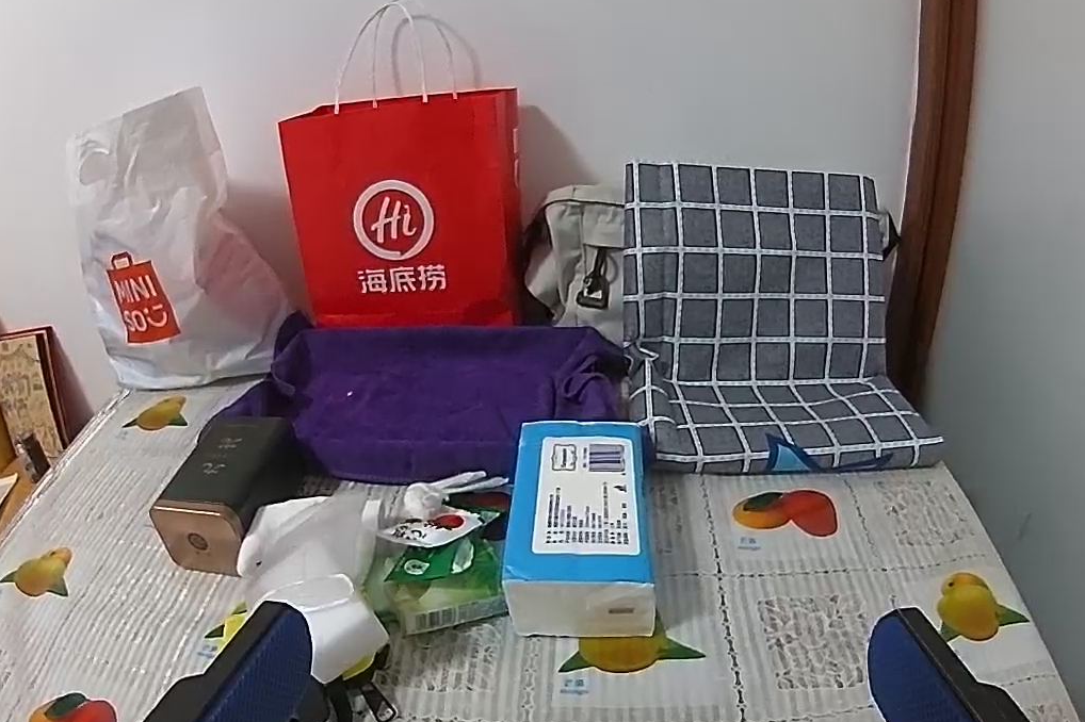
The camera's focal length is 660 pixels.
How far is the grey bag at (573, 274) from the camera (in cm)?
68.4
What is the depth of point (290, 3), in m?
0.587
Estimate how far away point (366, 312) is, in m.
0.677
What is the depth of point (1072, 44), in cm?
41.1
